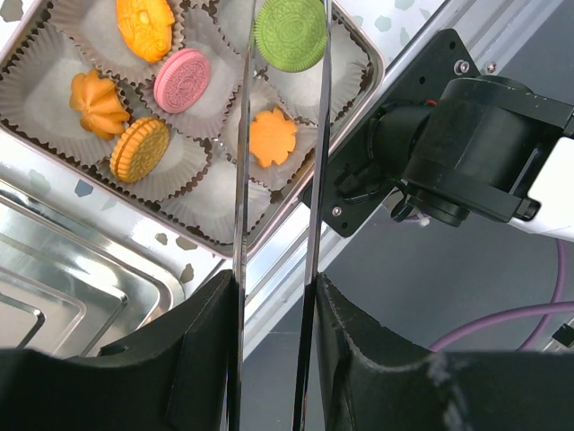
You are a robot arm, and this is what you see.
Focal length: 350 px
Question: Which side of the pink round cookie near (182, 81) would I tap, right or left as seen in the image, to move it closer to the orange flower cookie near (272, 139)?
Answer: left

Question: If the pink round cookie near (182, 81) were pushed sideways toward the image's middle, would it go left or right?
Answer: right

